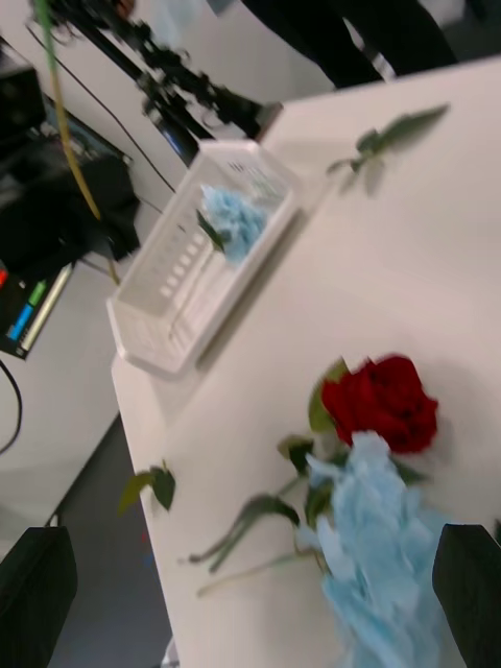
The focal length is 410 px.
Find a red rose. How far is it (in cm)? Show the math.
Location: (391, 398)
Edge pixels: (362, 367), (404, 452)
Apparent span = √((404 - 362)² + (452 - 367)²) = 95 px
True span ≈ 6.9 cm
Distance = focal length × true span / apparent span = 410 × 6.9 / 95 = 29.8 cm
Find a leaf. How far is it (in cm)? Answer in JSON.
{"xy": [133, 491], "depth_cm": 58.5}
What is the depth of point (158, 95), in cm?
101.1
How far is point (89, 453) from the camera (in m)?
2.85
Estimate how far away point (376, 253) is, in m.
0.46
